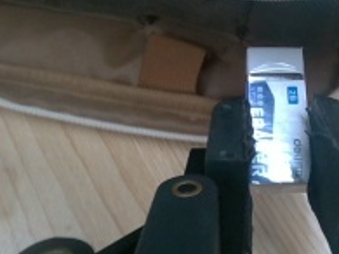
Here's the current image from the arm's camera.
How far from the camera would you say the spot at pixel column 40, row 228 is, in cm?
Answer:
15 cm
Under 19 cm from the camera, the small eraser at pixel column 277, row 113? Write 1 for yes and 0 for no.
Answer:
1
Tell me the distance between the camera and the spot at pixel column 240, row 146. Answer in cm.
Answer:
8 cm
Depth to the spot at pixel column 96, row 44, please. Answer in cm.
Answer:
17 cm
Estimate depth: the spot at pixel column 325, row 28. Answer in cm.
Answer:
14 cm
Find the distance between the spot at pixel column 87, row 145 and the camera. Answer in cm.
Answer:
16 cm
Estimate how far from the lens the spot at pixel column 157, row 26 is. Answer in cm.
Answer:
16 cm
